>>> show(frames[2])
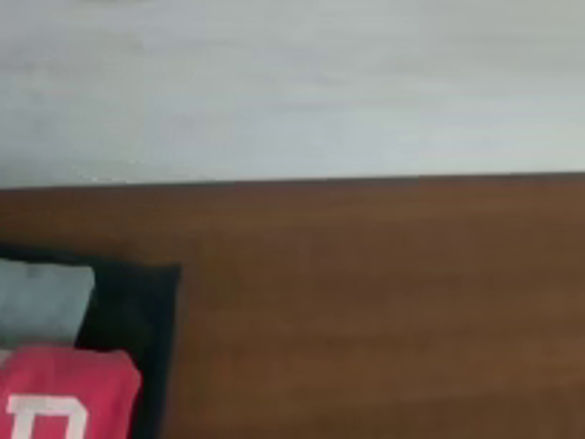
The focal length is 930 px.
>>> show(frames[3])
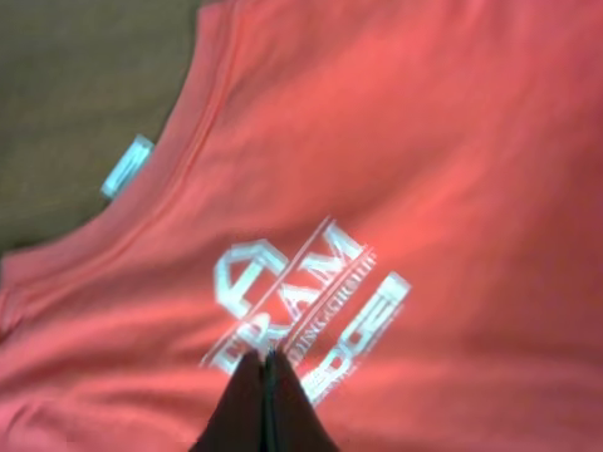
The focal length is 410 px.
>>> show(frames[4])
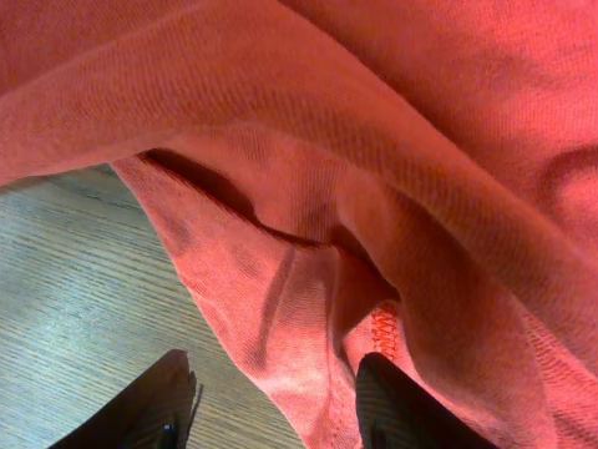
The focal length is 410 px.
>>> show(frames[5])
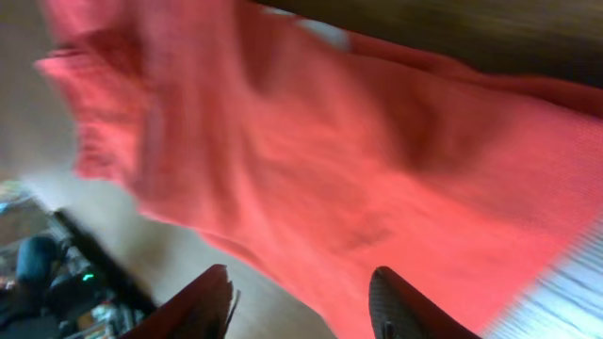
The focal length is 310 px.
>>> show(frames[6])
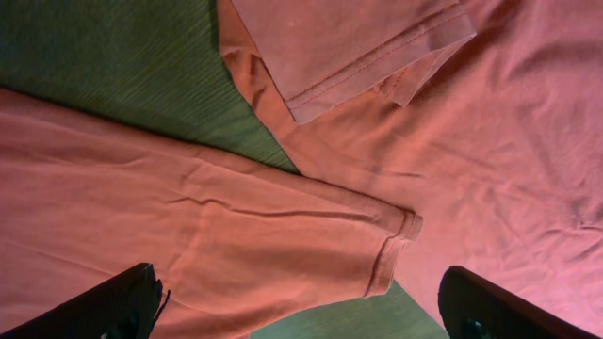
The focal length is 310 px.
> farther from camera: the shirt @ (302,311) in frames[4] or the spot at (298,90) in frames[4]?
the shirt @ (302,311) in frames[4]
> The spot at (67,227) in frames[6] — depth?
around 9.4in
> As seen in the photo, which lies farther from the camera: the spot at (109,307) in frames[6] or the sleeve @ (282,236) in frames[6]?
the sleeve @ (282,236) in frames[6]
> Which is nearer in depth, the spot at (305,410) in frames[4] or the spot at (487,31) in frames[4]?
the spot at (487,31) in frames[4]
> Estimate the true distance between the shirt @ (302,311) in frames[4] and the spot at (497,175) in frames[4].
around 2.4in
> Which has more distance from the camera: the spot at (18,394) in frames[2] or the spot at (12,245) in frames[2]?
the spot at (12,245) in frames[2]
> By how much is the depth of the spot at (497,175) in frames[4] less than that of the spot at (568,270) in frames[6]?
5.3in
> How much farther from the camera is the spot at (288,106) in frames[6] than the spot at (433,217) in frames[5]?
2.8in
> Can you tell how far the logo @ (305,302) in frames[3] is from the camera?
around 9.0in
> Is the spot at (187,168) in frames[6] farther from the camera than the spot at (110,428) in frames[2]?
no
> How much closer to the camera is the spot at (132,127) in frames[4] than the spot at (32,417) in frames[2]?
13.5in
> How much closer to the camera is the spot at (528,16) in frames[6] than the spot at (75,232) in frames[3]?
1.8in
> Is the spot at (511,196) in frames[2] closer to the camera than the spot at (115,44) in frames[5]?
no
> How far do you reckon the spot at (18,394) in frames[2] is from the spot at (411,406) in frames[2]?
around 9.0in
